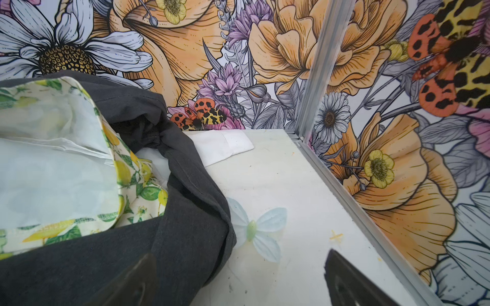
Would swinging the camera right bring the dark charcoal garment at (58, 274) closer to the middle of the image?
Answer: No
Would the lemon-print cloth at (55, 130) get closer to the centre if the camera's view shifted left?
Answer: Yes
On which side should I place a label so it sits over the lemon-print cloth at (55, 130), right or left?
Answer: Left
